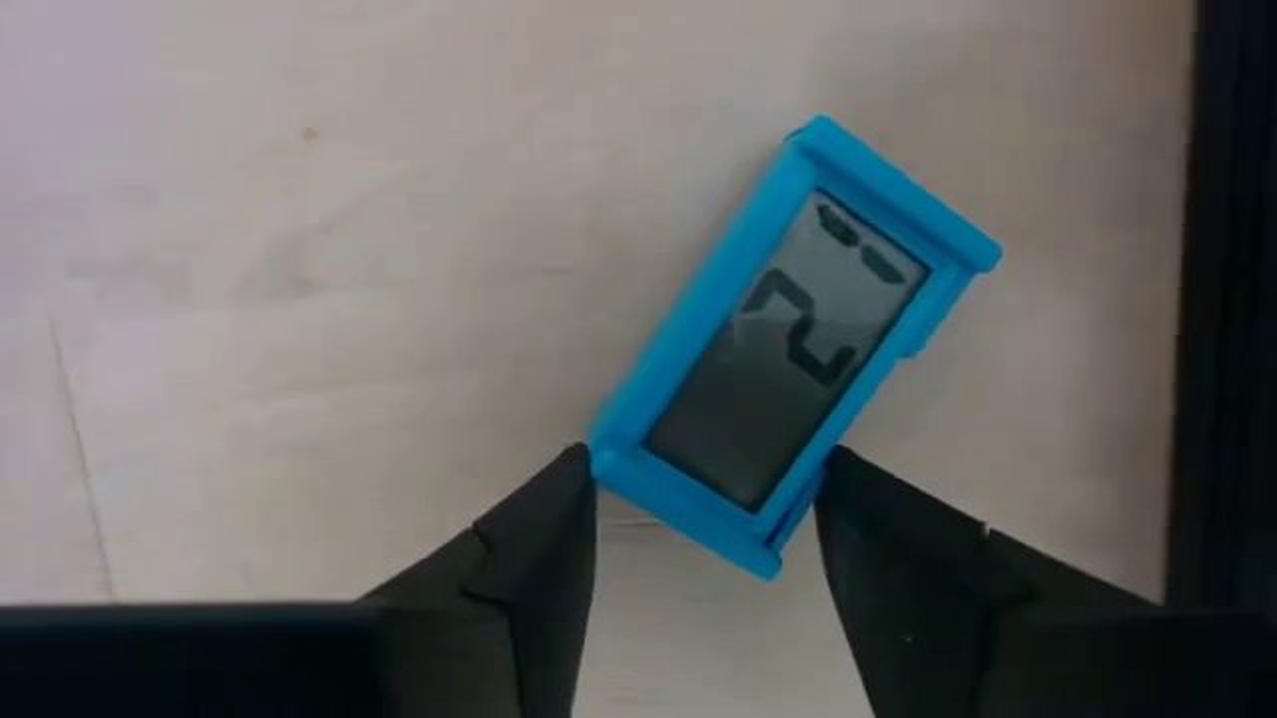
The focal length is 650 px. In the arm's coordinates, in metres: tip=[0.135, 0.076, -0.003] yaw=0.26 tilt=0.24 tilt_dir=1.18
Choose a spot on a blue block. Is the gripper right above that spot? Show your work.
Blue block: pixel (793, 346)
Going straight down, the gripper lands at: (706, 472)
Offset right in the picture ≈ 0.011 m
Offset up in the picture ≈ 0.022 m
Picture right, in the arm's axes = (cos(yaw), sin(yaw)) = (cos(0.26), sin(0.26)) = (0.966, 0.257)
Picture up, in the arm's axes = (-sin(yaw), cos(yaw)) = (-0.257, 0.966)
Move = offset right * picture right + offset up * picture up = 0.011 * (0.966, 0.257) + 0.022 * (-0.257, 0.966) = (0.005, 0.024) m
Target = tip + move = (0.135, 0.076) + (0.005, 0.024) = (0.140, 0.100) m
Distance to move = sqrt(0.005^2 + 0.024^2) = 0.025 m
Lined up (within 0.02 m)? 0.025 >= 0.02, so no
